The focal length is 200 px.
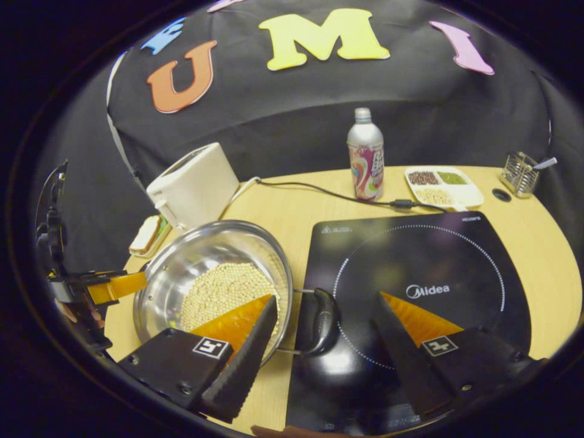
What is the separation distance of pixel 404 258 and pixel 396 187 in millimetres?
235

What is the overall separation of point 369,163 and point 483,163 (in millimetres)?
583

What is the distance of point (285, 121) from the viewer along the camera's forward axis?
19.20 inches

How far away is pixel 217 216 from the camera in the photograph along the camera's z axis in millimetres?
431

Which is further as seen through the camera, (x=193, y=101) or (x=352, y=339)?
(x=193, y=101)

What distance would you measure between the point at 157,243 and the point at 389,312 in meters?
0.51

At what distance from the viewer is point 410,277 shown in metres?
0.17

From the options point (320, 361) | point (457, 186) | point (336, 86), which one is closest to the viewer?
point (320, 361)

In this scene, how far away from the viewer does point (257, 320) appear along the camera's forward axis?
4.26 inches

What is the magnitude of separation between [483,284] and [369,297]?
0.451 feet

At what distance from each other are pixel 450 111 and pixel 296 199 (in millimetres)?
556

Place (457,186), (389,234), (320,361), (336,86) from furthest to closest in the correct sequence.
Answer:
(336,86)
(457,186)
(389,234)
(320,361)

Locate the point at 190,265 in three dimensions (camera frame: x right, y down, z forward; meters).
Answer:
(-0.171, 0.084, 0.283)

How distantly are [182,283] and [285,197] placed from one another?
0.29 meters

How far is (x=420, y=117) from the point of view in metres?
0.40

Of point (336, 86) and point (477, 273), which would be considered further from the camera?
point (336, 86)

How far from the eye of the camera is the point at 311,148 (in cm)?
53.4

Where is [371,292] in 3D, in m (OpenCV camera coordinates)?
(0.077, 0.084, 0.171)

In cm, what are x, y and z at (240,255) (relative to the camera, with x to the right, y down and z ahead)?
(-7.6, 5.9, 27.5)

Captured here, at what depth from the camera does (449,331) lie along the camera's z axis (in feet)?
0.21

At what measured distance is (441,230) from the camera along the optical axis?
19.6 centimetres

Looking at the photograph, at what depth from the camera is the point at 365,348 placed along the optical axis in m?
0.13

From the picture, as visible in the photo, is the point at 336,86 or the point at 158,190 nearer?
the point at 158,190
